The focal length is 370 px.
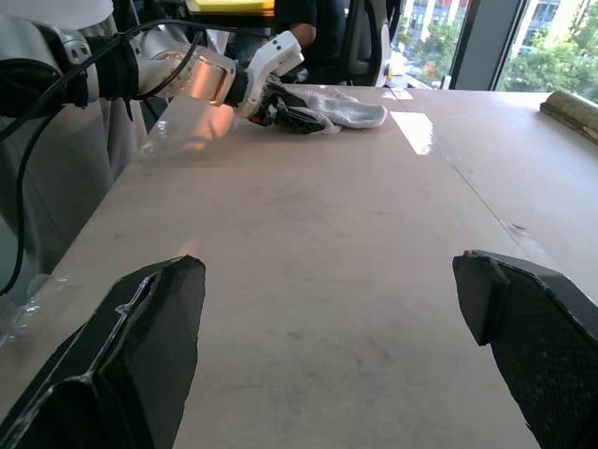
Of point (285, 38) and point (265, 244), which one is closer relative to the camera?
point (265, 244)

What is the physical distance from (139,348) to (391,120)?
0.547 meters

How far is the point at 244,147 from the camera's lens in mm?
442

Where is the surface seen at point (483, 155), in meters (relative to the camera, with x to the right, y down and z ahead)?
(0.238, -0.087, 0.469)

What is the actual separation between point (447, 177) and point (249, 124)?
0.263 m

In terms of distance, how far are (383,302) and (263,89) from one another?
1.057 ft

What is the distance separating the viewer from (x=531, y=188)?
1.330 feet

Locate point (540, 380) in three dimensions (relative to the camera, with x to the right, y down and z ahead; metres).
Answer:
(0.047, 0.030, 0.070)

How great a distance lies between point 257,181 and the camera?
38.2 cm

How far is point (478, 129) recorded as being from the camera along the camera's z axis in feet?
1.794

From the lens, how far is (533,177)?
0.430m

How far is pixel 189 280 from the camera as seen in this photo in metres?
0.088

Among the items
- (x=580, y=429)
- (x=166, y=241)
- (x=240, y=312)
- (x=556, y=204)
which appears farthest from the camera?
(x=556, y=204)

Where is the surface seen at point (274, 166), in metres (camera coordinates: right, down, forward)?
(-0.028, -0.064, 0.410)

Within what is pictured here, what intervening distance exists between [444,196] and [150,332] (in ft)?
1.194

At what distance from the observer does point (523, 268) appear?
79 millimetres

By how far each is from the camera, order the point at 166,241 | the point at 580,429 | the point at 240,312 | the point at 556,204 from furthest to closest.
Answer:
1. the point at 556,204
2. the point at 166,241
3. the point at 240,312
4. the point at 580,429

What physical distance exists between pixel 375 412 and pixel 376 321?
6.1 centimetres

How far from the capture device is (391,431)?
0.611 feet

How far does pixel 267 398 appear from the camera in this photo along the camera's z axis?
19.9 cm

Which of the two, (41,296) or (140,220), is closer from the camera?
(41,296)

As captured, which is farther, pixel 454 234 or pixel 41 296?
pixel 454 234

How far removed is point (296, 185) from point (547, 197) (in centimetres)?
27.0
